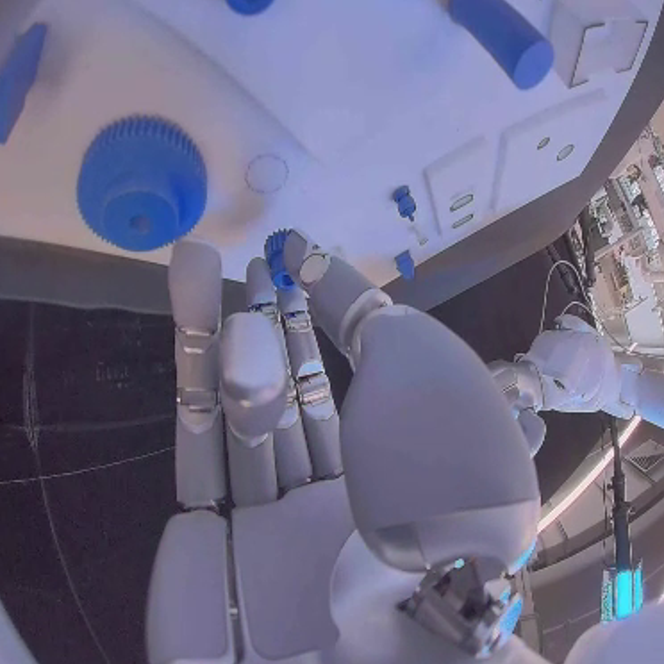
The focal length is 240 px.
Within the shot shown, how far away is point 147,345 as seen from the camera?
1.926ft

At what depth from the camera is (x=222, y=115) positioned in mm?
80

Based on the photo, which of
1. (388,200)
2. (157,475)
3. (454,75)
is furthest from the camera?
(157,475)

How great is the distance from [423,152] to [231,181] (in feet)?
0.39

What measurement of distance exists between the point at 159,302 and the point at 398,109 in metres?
0.21

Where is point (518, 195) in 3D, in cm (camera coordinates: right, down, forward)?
(20.8, -12.7, 20.4)

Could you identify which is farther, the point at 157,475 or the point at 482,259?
the point at 157,475

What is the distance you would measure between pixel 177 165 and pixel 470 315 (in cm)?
73.7

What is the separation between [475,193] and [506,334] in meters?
0.59

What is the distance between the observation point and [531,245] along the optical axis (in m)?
0.42

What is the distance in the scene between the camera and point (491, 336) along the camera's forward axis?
24.40 inches

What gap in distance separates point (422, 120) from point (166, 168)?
0.425 ft

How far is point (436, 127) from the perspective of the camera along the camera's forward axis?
117 millimetres

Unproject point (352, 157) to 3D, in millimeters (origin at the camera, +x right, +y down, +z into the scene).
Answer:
(10, -81, 125)

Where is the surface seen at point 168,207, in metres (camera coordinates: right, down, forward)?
(-0.069, -0.041, 0.084)

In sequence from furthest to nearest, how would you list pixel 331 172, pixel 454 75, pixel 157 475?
pixel 157 475
pixel 331 172
pixel 454 75

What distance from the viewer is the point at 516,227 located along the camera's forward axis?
299 mm

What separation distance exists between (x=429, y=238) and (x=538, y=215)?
22.5cm

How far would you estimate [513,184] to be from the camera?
0.18m

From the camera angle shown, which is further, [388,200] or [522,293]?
[522,293]

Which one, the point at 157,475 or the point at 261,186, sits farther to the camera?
the point at 157,475

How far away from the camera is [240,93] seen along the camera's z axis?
0.247ft

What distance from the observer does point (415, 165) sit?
0.14 m
